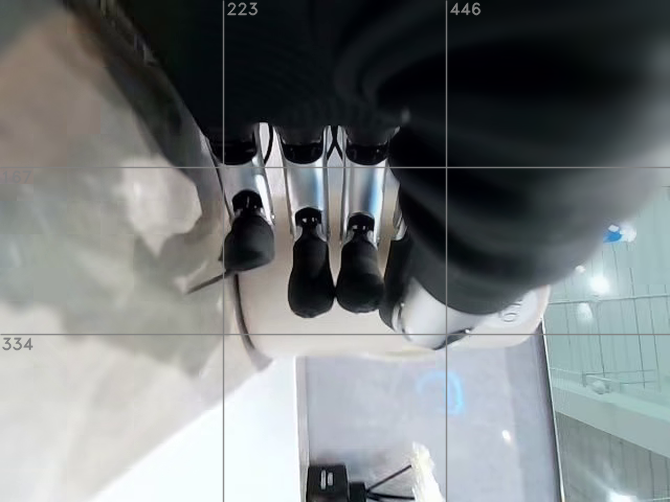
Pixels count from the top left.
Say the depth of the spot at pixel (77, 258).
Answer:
about 6.7 centimetres
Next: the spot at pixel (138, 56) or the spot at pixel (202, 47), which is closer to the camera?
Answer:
the spot at pixel (202, 47)
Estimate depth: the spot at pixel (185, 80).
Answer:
about 6.9 centimetres
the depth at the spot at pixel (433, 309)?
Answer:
about 9.2 centimetres
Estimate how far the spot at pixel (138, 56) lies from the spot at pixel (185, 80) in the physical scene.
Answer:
about 3.0 centimetres
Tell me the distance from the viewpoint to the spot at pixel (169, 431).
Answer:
about 10.1 centimetres
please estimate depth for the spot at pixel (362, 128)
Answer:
about 7.9 centimetres
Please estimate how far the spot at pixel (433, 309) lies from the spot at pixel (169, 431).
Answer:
about 8.8 centimetres
